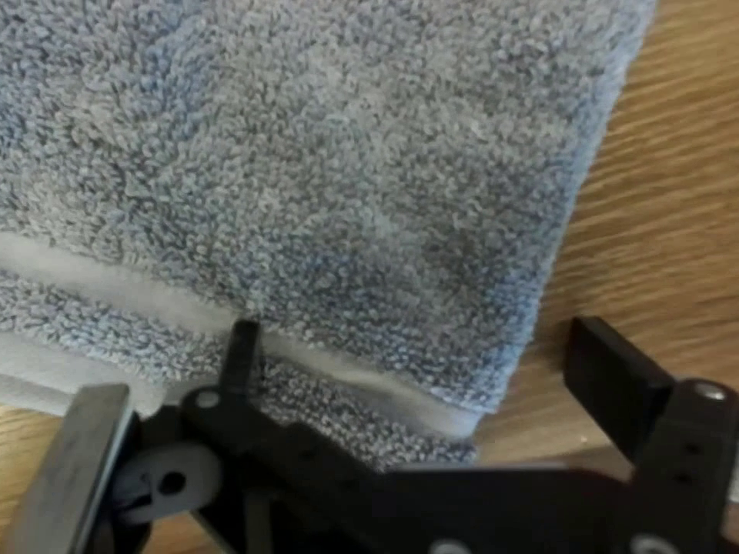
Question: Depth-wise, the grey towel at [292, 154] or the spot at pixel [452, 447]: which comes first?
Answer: The grey towel at [292, 154]

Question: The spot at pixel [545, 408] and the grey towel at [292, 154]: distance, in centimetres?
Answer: 10.9 centimetres

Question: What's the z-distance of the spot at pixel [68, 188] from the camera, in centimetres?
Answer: 14.8 centimetres

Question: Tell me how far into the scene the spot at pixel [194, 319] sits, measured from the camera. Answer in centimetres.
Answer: 15.9 centimetres

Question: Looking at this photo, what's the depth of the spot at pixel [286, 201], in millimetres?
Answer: 153 millimetres

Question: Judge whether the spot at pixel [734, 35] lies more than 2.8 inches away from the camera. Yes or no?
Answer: Yes

